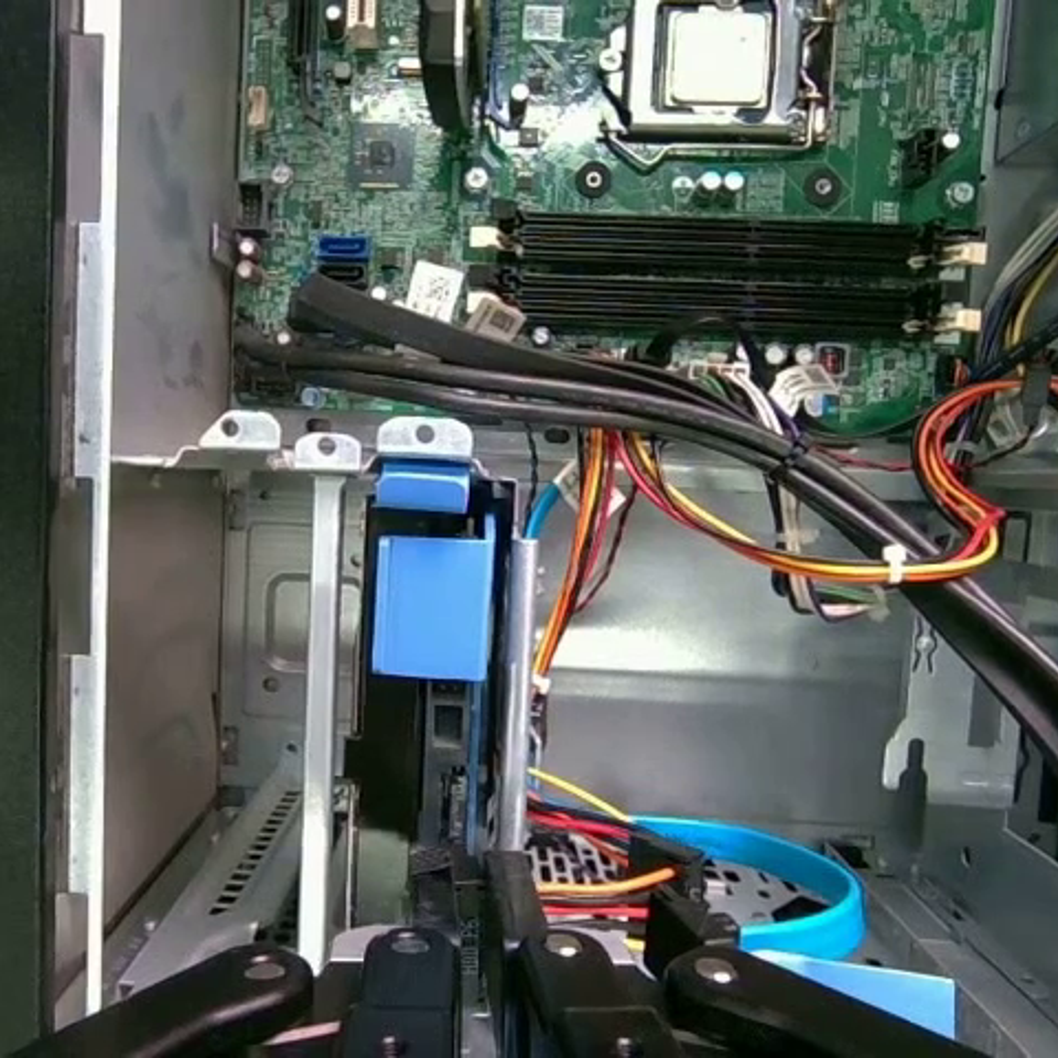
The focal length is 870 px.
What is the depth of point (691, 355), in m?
0.29
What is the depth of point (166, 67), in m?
0.24
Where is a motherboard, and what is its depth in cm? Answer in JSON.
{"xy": [560, 175], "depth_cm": 29.2}
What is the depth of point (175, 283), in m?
0.25
